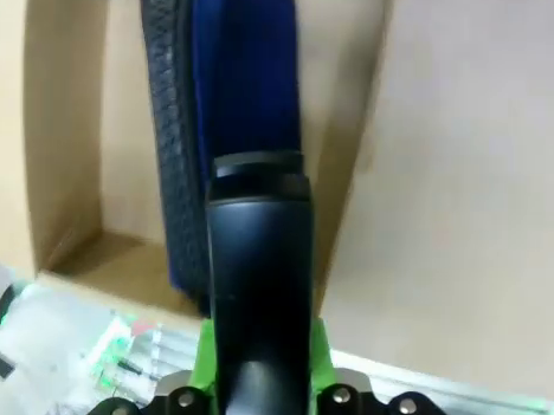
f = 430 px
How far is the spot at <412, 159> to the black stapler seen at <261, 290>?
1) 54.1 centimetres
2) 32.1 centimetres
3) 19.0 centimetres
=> 3
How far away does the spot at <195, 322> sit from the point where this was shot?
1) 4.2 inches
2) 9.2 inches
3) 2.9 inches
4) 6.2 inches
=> 2
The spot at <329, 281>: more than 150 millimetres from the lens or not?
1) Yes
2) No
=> 1
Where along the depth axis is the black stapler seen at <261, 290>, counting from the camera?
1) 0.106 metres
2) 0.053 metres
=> 1
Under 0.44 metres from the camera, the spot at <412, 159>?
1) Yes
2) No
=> 1
